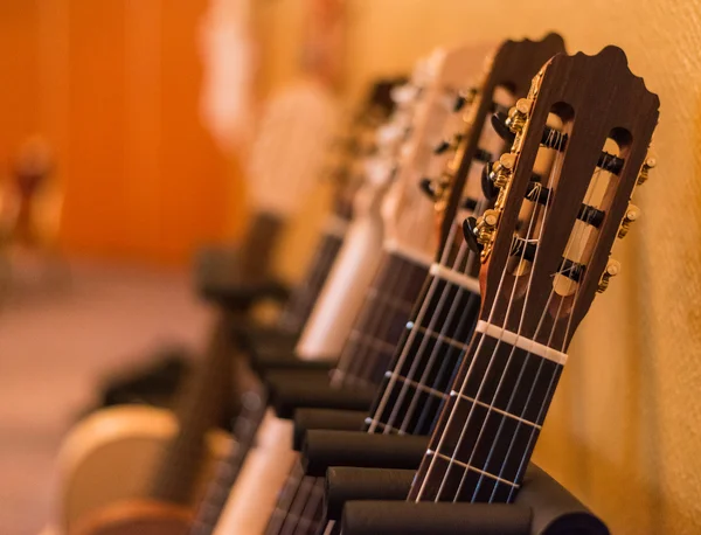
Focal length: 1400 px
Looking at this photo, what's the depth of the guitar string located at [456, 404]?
roughly 74.8 cm
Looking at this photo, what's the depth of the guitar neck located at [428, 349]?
roughly 83.8 cm
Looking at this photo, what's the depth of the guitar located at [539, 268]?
roughly 74.4 cm
